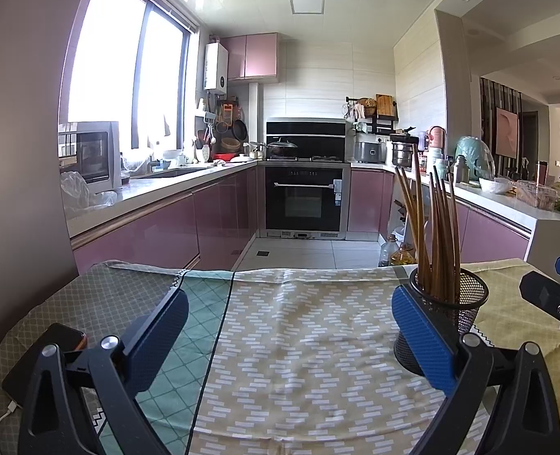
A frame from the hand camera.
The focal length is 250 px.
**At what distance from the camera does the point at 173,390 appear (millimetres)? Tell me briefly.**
Seen from the camera, the point at 173,390 lies at a depth of 198 millimetres.

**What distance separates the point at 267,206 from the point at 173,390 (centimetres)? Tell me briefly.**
The Euclidean distance from the point at 267,206 to the point at 173,390 measures 240.1 centimetres.

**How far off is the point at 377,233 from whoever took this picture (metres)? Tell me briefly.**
Along the camera's viewing axis, the point at 377,233 is 2.529 metres out.

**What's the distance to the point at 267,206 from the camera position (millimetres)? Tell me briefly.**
The camera sees the point at 267,206 at a depth of 2570 millimetres.

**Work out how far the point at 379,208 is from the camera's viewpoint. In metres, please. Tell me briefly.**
From the lens, the point at 379,208 is about 2.456 metres away.

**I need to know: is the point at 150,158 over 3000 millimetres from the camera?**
No

